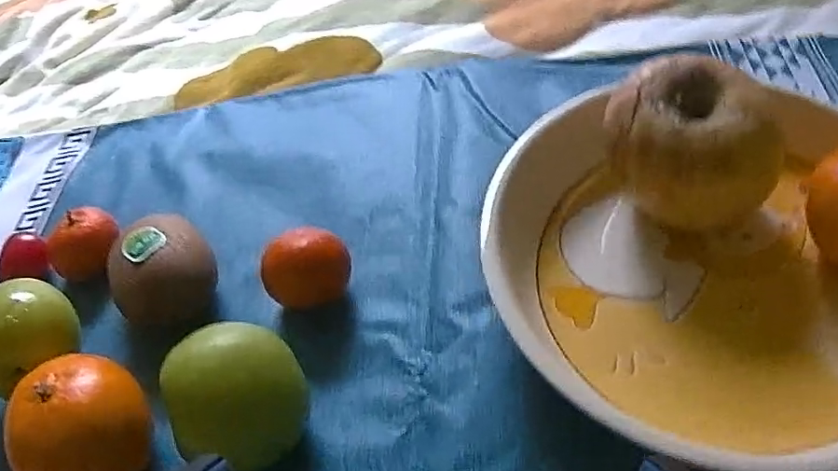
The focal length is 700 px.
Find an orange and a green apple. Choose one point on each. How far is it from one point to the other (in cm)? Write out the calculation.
Orange: at (76, 426), depth ≈ 21.8 cm
Green apple: at (232, 384), depth ≈ 22.2 cm
Gap in the image plane ≈ 6.1 cm
Depth gap = 22.2 - 21.8 = 0.4 cm
Total distance = √(gap in the image plane² + depth gap²) = √(6.1² + 0.4²) = 6.1 cm
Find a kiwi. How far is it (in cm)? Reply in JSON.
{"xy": [165, 275], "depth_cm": 27.5}
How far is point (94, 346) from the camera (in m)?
0.30
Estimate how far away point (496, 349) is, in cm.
26.1
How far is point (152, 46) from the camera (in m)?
0.91
